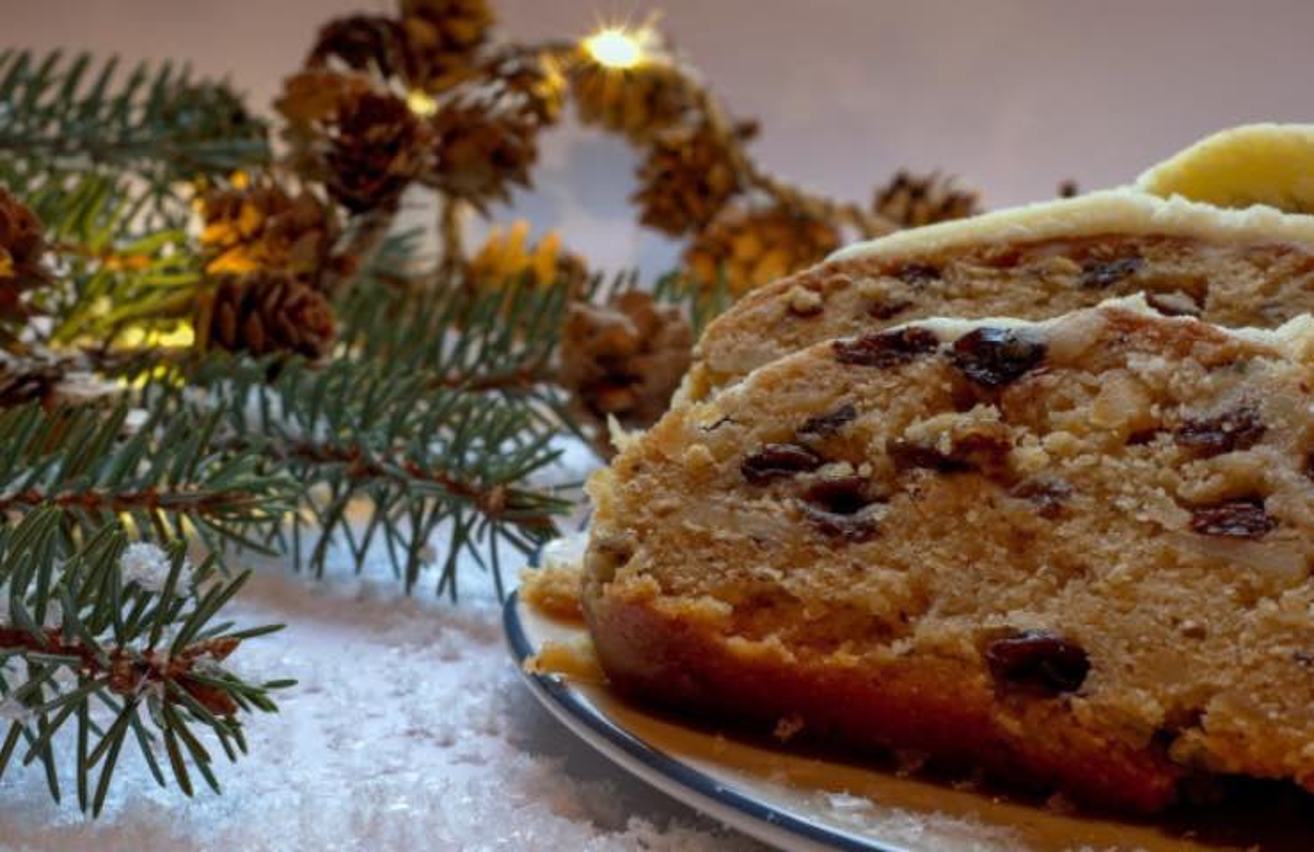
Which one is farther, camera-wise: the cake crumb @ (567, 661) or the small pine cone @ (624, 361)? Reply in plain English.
Between the small pine cone @ (624, 361) and the cake crumb @ (567, 661), the one that lies farther from the camera is the small pine cone.
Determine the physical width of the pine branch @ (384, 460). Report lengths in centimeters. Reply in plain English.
The pine branch @ (384, 460) measures 3.3 cm across.
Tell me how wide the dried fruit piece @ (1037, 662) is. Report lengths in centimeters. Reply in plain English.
Measured across, the dried fruit piece @ (1037, 662) comes to 0.7 cm.
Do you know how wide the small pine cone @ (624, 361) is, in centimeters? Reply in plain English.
The small pine cone @ (624, 361) is approximately 2.0 cm in width.
